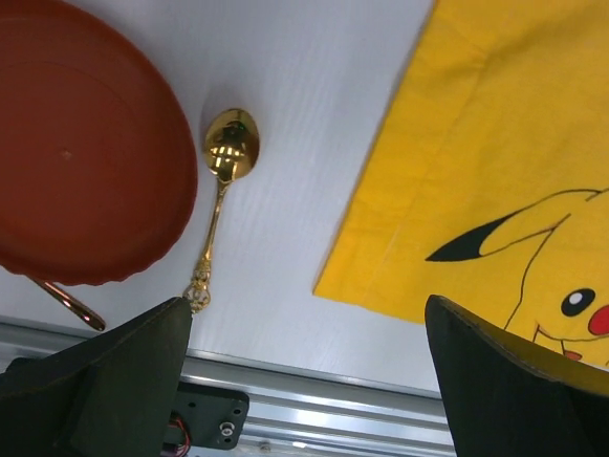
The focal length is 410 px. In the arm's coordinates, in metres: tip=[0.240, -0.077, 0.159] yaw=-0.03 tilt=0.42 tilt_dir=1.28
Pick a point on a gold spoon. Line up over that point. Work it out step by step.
Gold spoon: pixel (232, 136)
Going straight down, the gripper lands at: (284, 186)
Error right in the picture: about -0.031 m
Error up in the picture: about 0.036 m
Picture right, in the arm's axes = (cos(yaw), sin(yaw)) = (cos(-0.03), sin(-0.03)) = (1.000, -0.030)
Picture up, in the arm's axes = (-sin(yaw), cos(yaw)) = (0.030, 1.000)
Move = error right * picture right + error up * picture up = -0.031 * (1.000, -0.030) + 0.036 * (0.030, 1.000) = (-0.030, 0.037) m
Target = tip + move = (0.240, -0.077) + (-0.030, 0.037) = (0.210, -0.040) m
Length of the move = sqrt((-0.030)^2 + 0.037^2) = 0.048 m
Lined up already (within 0.02 m)? 0.048 >= 0.02, so no
